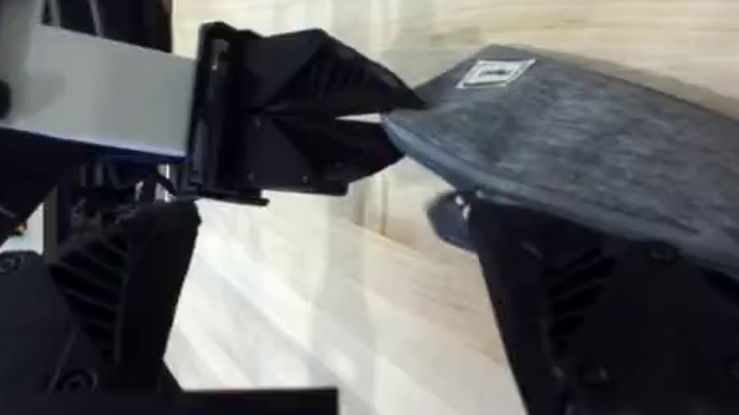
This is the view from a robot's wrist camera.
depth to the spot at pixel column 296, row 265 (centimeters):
57.4
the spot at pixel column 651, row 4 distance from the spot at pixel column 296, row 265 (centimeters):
39.0
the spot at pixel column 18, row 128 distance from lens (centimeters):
29.4
